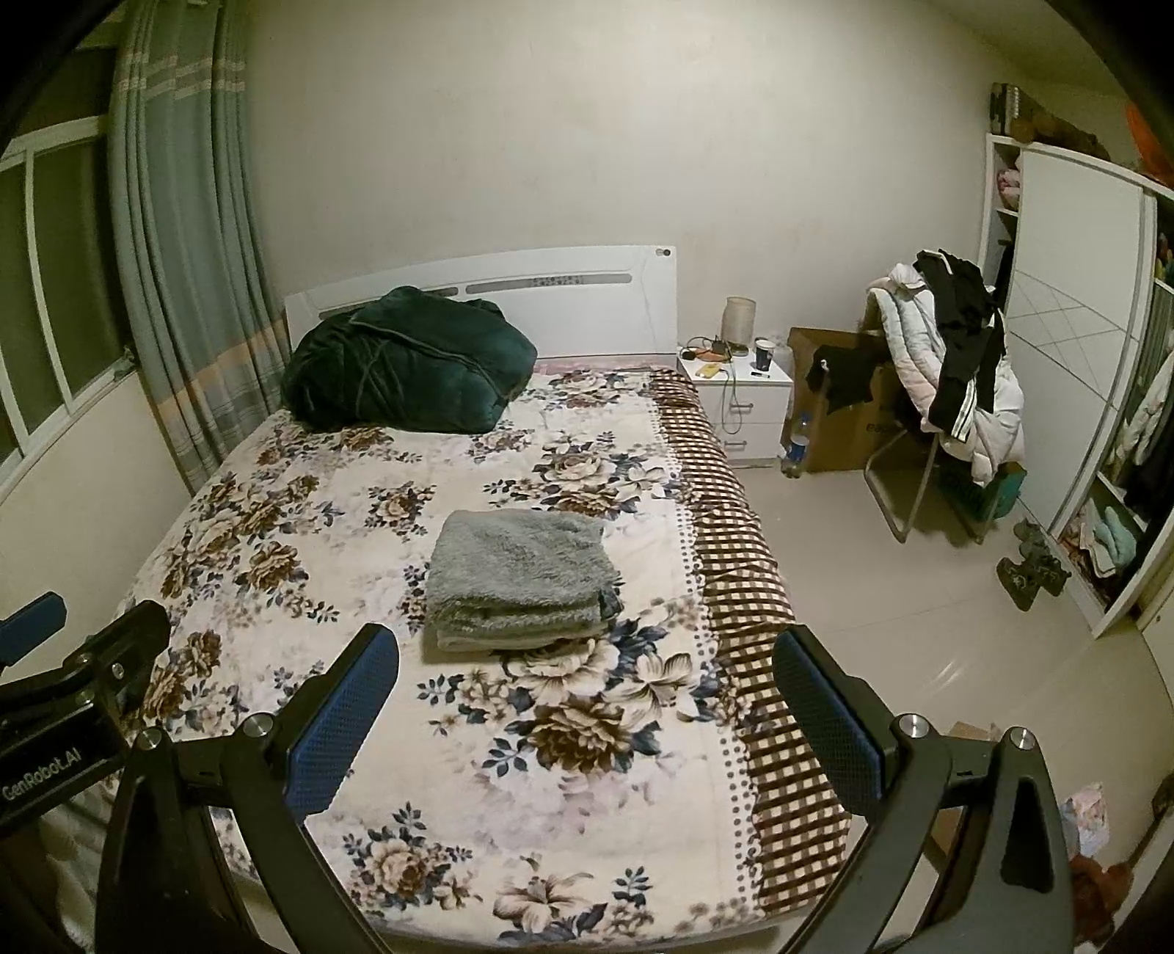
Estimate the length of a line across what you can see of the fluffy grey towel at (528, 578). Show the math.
Real size ≈ 33.8 cm
Endpoints: (426, 580), (616, 577)
Apparent size = sqrt((616 - 426)^2 + (580 - 577)^2) = 190 px
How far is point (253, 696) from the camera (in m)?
0.660
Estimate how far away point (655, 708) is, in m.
0.676
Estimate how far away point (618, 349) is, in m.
1.992
